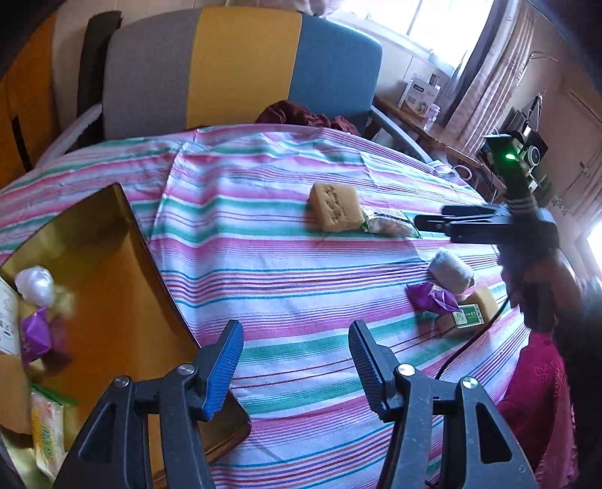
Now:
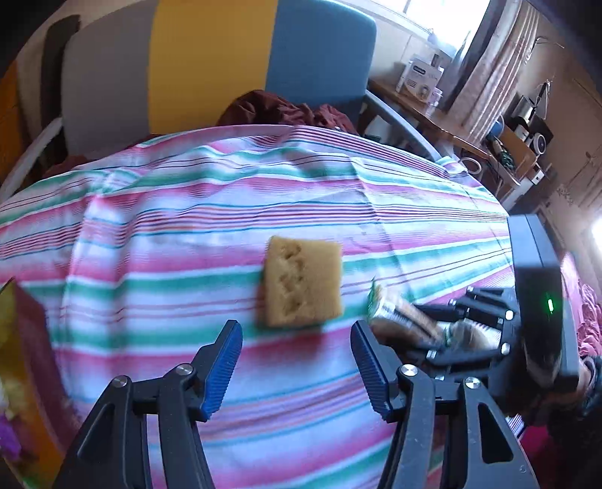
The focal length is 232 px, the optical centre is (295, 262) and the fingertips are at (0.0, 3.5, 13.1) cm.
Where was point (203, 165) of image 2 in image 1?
[261, 145]
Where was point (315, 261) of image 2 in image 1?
[344, 194]
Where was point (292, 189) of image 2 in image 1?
[322, 166]
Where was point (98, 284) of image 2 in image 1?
[188, 203]
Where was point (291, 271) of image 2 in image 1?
[331, 198]
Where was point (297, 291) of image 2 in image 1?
[337, 208]
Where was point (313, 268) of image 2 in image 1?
[343, 198]
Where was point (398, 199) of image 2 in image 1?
[393, 181]
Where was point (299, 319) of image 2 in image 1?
[342, 223]
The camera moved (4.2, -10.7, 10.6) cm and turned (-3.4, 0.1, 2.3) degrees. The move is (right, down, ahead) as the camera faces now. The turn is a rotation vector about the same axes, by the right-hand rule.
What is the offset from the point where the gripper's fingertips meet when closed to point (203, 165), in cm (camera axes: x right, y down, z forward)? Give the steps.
Match in image 1: (261, 145)
Lens distortion: too large to triangulate
Depth by eye: about 24.4 cm
Right of the camera: about -11.0 cm
Down from the camera: about -11.6 cm
Offset = (right, down, depth) - fingertips = (-11.0, -11.6, 24.4) - (0.0, 3.5, 13.1) = (-11.0, -15.1, 11.3) cm
If I closed now, would that point be between the fingertips? no
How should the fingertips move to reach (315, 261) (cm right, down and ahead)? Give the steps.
Match in image 1: (344, 194)
Lens distortion: small
With the camera's turn undone = (344, 194) rotated by (3.4, -0.1, -2.3) degrees = (341, 177)
Disparity in y = 177 - 261 = -84 px
Pixels from centre = 177 - 262 = -85 px
Depth = (focal length * move down - pixels from centre * move ahead) / disparity = (232 * (-10.7) - (-85) * 10.6) / (-84) = (-2482.4 - (-901)) / (-84) = -1581.4 / (-84) = 18.8 cm
Right of the camera = (x - centre x) * depth / focal length = (315 - 295) * 18.8 / 232 = 1.6 cm
Down from the camera = (y - centre y) * depth / focal length = (261 - 262) * 18.8 / 232 = -0.1 cm
Offset = (right, down, depth) - fingertips = (1.6, -0.1, 18.8) - (0.0, 3.5, 13.1) = (1.6, -3.6, 5.7) cm
If I closed now, would that point be between the fingertips? no
